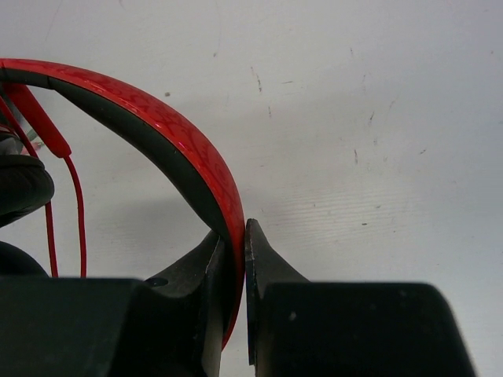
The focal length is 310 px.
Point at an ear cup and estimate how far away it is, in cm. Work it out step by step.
Pixel: (27, 186)
Edges: (27, 155), (27, 214)
Apparent size = 214 - 155 = 59 px
True size ≈ 2.7 cm
Depth = focal length * true size / apparent size = 310 * 2.7 / 59 = 14.2 cm
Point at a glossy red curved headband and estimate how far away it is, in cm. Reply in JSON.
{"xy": [182, 133], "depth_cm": 10.6}
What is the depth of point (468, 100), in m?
0.30
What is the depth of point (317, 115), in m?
0.33
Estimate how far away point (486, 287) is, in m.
0.27
